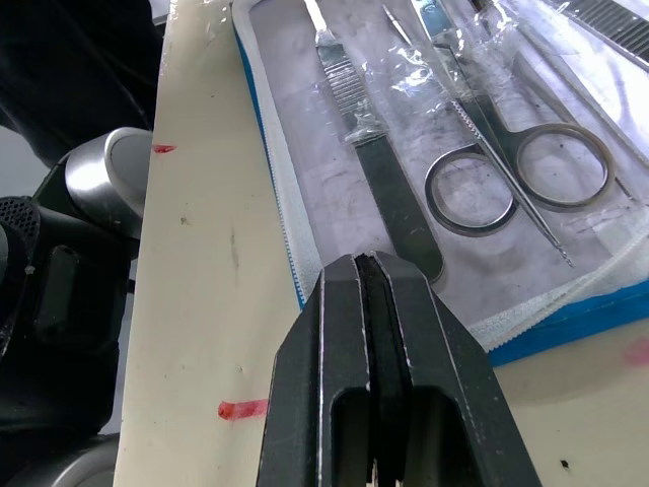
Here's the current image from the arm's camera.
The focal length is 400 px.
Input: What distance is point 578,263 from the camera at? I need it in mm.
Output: Estimated at 91 millimetres.
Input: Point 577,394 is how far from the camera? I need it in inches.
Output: Somewhere near 3.3 inches.
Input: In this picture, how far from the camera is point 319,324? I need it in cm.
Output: Approximately 6.7 centimetres.
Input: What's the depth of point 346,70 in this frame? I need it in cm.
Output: Maybe 13.7 centimetres.
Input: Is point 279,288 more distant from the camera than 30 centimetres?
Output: No.
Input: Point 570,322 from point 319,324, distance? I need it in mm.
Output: They're about 59 millimetres apart.
